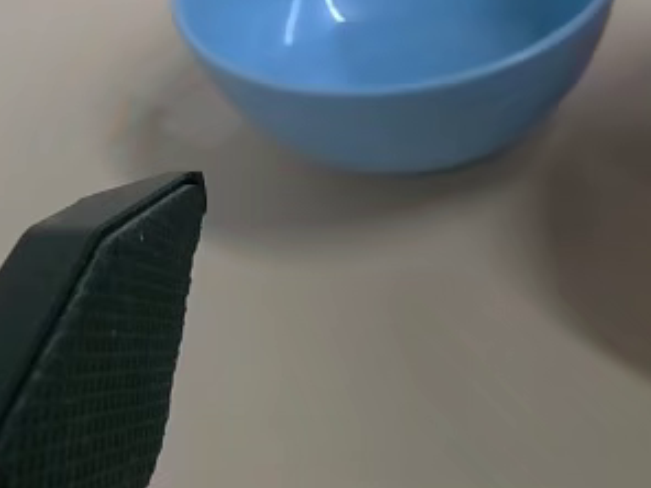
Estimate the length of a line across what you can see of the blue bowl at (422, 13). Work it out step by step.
True size ≈ 11.6 cm
Opposite edges: (174, 13), (608, 13)
Size in the image = 608 − 174 = 434 px
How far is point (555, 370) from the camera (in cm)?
19.7
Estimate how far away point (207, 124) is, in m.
0.28
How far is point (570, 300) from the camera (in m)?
0.21
